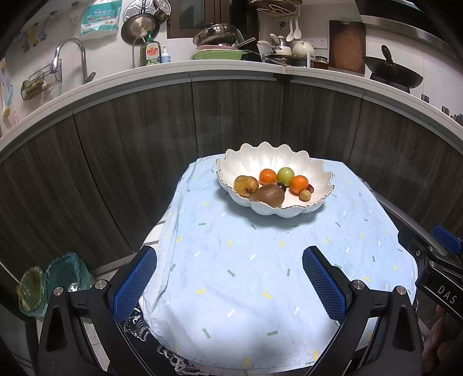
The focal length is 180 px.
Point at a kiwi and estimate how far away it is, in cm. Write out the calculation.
Pixel: (270, 195)
Edges: (256, 190), (284, 198)
Apparent span = sqrt((284 - 256)**2 + (198 - 190)**2) = 29 px
True span ~ 5.9 cm
Depth = focal length * true span / apparent span = 180 * 5.9 / 29 = 36.6 cm
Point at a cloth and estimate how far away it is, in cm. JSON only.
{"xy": [260, 289], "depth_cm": 24.1}
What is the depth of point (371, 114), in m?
0.407
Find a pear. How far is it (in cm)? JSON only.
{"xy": [245, 186], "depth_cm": 37.6}
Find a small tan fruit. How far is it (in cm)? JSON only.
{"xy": [304, 195], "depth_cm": 38.4}
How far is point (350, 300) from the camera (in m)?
0.056
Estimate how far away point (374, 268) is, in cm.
23.5
